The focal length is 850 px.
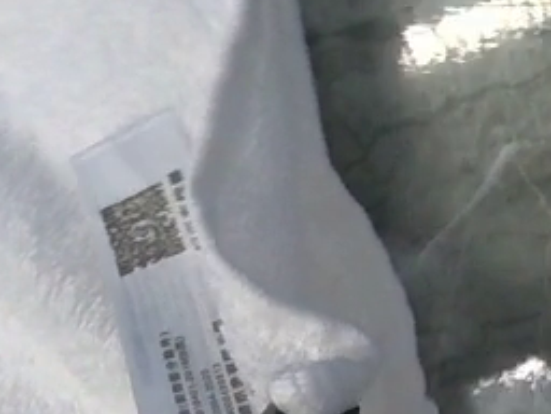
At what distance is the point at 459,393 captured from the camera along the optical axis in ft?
0.569

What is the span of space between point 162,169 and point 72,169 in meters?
0.030

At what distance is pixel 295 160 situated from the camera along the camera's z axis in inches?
6.66

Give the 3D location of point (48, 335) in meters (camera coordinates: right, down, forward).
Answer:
(-0.059, 0.034, 0.224)

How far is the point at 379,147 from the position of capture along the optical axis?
17.3 cm

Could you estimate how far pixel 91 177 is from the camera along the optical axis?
208mm

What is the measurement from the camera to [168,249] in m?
0.191

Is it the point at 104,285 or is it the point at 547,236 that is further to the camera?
the point at 104,285

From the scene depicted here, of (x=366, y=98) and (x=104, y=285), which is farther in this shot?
(x=104, y=285)

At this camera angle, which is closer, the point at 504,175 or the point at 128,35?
the point at 504,175

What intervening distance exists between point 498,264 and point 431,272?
0.57 inches

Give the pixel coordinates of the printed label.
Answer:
(177,315)

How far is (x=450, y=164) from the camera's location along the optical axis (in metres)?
0.166

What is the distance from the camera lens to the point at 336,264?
0.167 metres

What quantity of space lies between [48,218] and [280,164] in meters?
0.076

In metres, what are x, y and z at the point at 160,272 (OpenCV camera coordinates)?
(-0.026, 0.015, 0.193)

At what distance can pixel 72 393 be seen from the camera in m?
0.223

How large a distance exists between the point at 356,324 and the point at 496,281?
0.096ft
